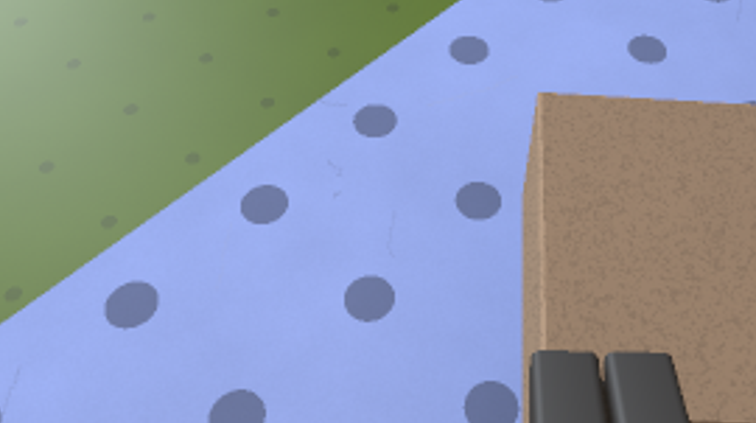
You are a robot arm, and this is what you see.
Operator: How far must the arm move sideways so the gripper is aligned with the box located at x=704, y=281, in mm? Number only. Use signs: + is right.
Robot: 22
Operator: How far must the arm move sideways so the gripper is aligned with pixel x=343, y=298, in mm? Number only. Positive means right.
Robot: -50
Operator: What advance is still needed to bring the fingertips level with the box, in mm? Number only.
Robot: 29
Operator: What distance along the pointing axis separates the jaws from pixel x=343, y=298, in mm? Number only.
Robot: 58
